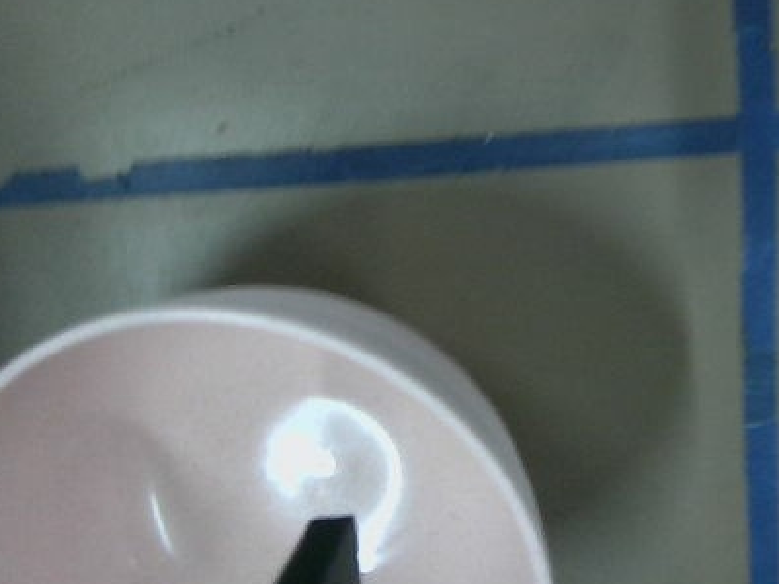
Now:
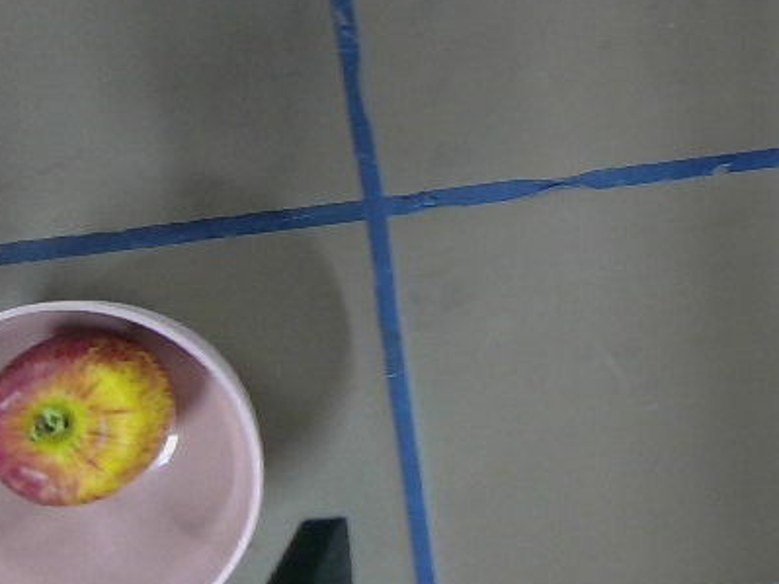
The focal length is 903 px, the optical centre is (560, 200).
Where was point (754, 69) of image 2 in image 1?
out of view
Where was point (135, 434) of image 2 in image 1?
hidden
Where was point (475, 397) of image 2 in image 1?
out of view
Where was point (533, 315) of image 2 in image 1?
out of view
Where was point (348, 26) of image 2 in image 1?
out of view
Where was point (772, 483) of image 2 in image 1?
out of view
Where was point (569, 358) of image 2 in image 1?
out of view
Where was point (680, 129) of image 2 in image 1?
out of view
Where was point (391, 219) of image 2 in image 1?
out of view
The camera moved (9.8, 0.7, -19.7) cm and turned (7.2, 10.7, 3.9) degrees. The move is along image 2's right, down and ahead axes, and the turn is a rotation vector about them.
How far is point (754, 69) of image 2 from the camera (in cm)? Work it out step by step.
Match in image 1: out of view, so can't triangulate
Estimated depth ≈ 46.0 cm
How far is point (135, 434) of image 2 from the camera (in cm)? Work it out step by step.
Match in image 1: hidden, so can't triangulate
Estimated depth ≈ 38.6 cm
